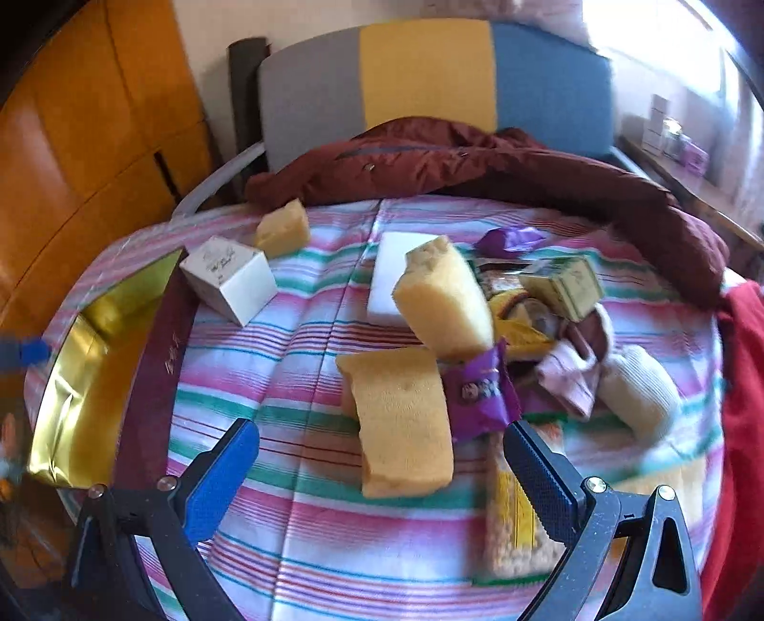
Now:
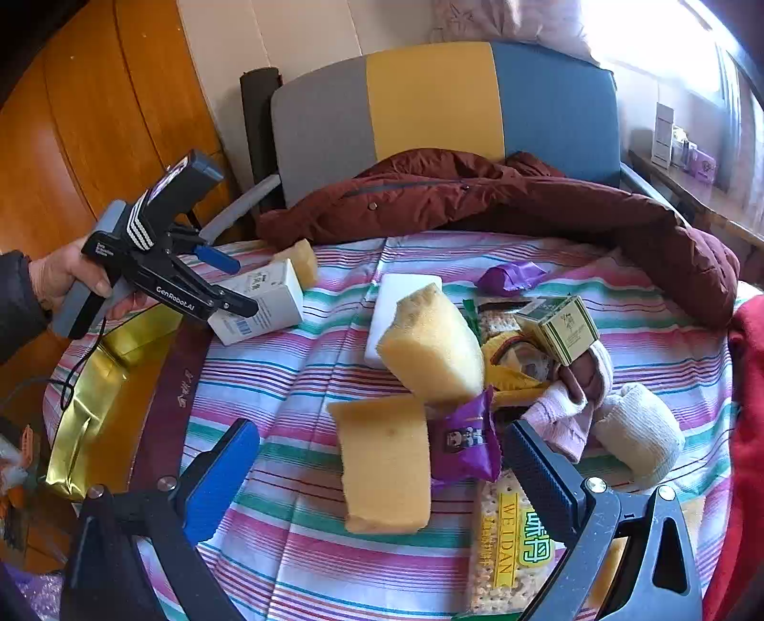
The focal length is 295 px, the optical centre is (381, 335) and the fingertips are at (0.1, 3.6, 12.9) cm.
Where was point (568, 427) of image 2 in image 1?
[578, 383]
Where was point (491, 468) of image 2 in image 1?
[508, 419]
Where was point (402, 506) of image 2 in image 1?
[423, 462]
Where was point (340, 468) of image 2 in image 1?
[350, 427]
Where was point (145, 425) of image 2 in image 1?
[130, 397]
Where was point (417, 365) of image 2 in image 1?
[433, 313]
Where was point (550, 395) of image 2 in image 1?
[560, 349]
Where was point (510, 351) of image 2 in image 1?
[519, 306]
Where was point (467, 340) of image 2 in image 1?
[478, 292]
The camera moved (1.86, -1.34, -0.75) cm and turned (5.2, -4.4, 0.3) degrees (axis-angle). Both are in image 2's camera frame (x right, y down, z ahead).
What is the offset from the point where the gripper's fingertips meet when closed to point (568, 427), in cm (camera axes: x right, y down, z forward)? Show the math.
Same point in image 1: (578, 383)
Lens distortion: noticeable, but triangulation still works here
Without the rotation = (578, 383) rotated by (-5.2, 4.4, -0.3) degrees = (617, 413)
Shift in x = 617 - 568 = 49 px
Pixels from centre = 617 - 381 = 236 px
Depth = (focal length × move right - pixels from centre × move ahead) / shift = (295 × 1.86 - 236 × (-0.75)) / 49 = (548.7 - (-177)) / 49 = 725.7 / 49 = 14.8 cm
Right of the camera ≈ 11.6 cm
Down from the camera ≈ 5.7 cm
From the fingertips = (right, down, depth) - fingertips = (11.6, 5.7, 14.8) - (0.1, 3.6, 12.9) = (11.5, 2.1, 1.9) cm
Would closing now pinch that exact spot? no
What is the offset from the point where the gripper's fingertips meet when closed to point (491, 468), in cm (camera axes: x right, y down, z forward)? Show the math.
Same point in image 1: (508, 419)
Lens distortion: noticeable, but triangulation still works here
Without the rotation = (508, 419) rotated by (-5.2, 4.4, -0.3) degrees = (541, 452)
Shift in x = 541 - 491 = 50 px
Pixels from centre = 541 - 381 = 160 px
Depth = (focal length × move right - pixels from centre × move ahead) / shift = (295 × 1.86 - 160 × (-0.75)) / 50 = (548.7 - (-120)) / 50 = 668.7 / 50 = 13.4 cm
Right of the camera ≈ 5.7 cm
Down from the camera ≈ 6.9 cm
From the fingertips = (right, down, depth) - fingertips = (5.7, 6.9, 13.4) - (0.1, 3.6, 12.9) = (5.6, 3.3, 0.5) cm
Would closing now pinch that exact spot? no
